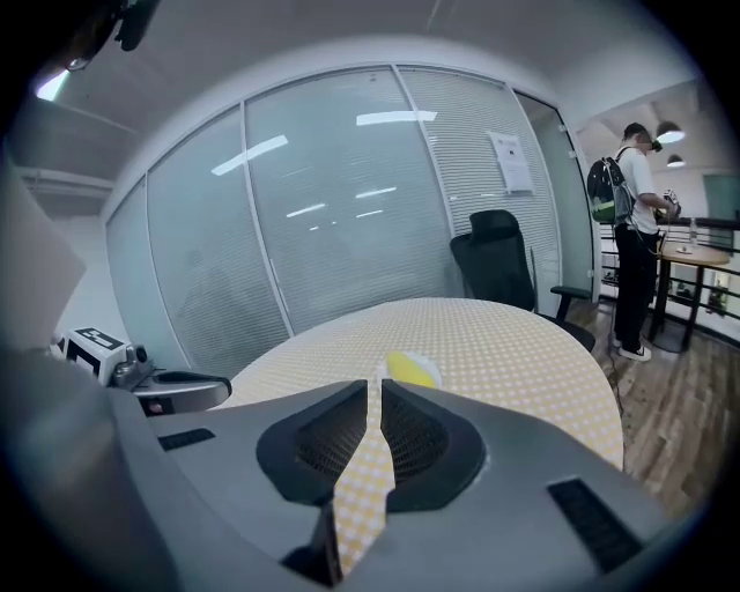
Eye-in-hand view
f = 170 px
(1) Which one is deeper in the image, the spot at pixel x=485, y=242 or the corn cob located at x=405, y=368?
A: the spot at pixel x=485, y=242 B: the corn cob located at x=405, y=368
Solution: A
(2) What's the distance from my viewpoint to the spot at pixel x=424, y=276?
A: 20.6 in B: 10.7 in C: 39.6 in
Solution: C
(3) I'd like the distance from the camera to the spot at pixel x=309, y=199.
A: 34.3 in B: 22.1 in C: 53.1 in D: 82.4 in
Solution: A
